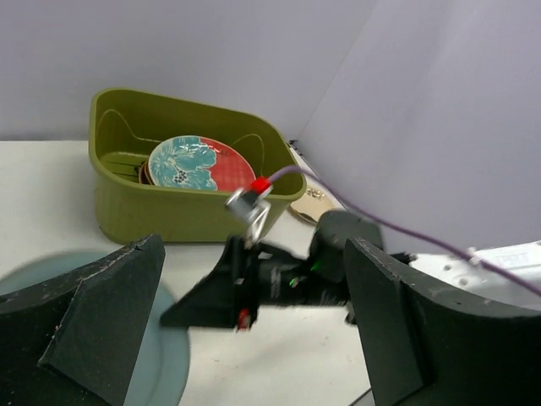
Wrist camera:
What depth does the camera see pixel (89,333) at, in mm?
I'd estimate 90 millimeters.
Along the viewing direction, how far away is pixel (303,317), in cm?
I'd say 62.9 centimeters.
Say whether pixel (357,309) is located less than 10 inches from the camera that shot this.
yes
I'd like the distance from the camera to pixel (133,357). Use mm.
Its depth is about 119 millimeters.
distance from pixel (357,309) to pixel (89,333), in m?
About 0.093 meters apart.
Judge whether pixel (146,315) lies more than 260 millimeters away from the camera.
no
